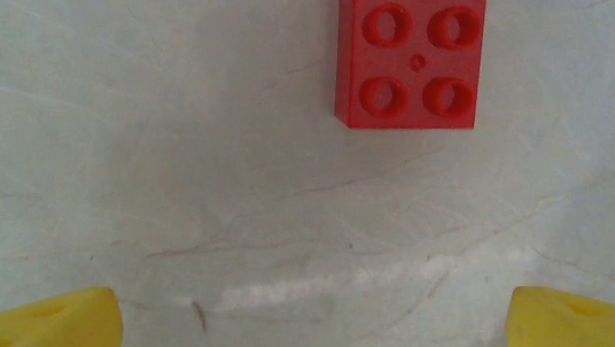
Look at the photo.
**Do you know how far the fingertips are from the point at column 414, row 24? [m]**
0.067

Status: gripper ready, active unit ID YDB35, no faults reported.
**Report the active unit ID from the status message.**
The active unit ID is YDB35.

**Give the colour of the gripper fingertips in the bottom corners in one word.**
Yellow

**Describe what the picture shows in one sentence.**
A red toy building brick lies on a pale, veined surface, with two yellow gripper tips showing in the bottom corners.

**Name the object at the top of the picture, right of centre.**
It is a toy building brick.

